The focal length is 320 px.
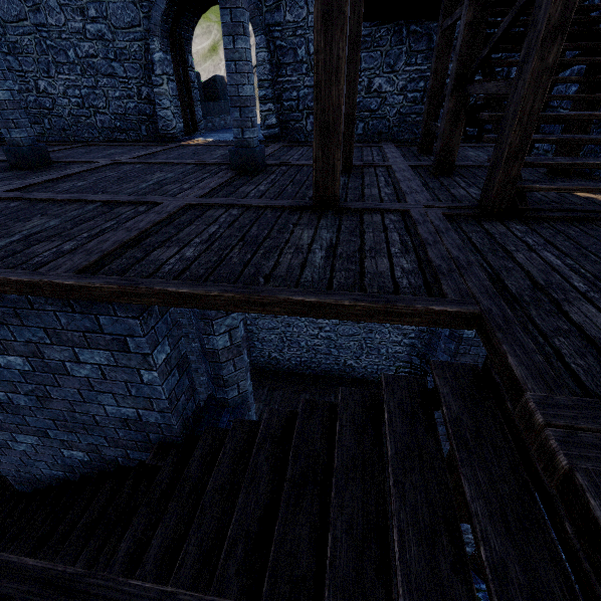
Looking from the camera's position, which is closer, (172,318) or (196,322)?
(172,318)

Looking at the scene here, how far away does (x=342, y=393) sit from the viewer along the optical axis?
2664 millimetres

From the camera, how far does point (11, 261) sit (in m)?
2.70

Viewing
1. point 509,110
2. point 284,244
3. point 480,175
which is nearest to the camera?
point 284,244

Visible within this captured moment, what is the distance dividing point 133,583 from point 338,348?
1365 cm

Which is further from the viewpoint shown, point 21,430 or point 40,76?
point 40,76

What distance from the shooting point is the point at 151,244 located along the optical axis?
2.98 metres

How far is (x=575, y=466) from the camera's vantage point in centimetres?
110

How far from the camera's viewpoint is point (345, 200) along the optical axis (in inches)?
167

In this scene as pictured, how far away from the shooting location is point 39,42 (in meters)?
9.90

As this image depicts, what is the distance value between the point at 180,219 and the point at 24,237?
148 cm

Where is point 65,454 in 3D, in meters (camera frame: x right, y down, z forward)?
(-2.86, 1.89, 3.88)

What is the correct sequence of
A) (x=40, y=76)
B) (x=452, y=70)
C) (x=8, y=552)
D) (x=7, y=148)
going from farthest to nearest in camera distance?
(x=40, y=76) > (x=7, y=148) > (x=452, y=70) > (x=8, y=552)

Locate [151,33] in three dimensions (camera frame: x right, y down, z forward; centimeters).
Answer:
(-420, -751, 927)

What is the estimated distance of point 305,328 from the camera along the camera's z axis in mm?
13957

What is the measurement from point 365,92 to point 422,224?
792 centimetres

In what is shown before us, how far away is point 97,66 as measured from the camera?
9991mm

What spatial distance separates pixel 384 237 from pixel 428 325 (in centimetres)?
127

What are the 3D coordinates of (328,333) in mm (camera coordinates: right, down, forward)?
(1207, 1432, 13904)

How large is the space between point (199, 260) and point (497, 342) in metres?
2.18

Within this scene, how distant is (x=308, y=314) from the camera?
2.13m

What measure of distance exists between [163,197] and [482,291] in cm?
396

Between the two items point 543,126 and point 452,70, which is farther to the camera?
point 543,126
